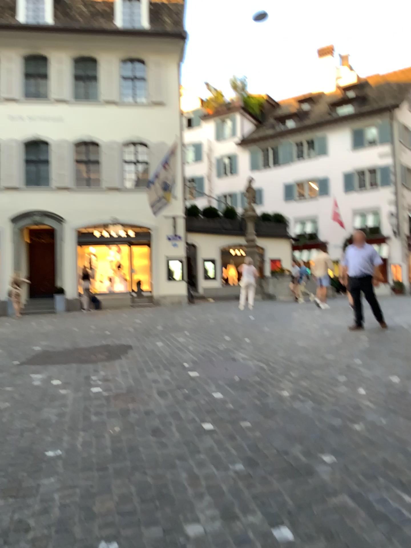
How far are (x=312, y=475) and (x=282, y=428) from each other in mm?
791

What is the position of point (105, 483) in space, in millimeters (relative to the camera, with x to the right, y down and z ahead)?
(-608, 1316, 2740)

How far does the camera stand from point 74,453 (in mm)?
3180

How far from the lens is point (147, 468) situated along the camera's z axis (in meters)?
2.94

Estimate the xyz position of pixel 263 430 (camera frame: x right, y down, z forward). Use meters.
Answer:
(0.47, 1.31, 3.62)

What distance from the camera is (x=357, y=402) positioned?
13.9 ft

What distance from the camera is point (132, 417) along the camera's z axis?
12.9ft

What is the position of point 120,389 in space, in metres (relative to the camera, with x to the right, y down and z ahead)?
(-0.90, 1.29, 4.77)

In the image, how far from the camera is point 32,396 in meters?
4.62

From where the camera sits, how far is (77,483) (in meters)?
2.74

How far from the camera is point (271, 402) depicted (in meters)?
4.30

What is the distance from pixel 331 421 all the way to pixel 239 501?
1508 millimetres

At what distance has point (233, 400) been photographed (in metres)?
4.38

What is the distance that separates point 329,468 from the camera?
9.71ft
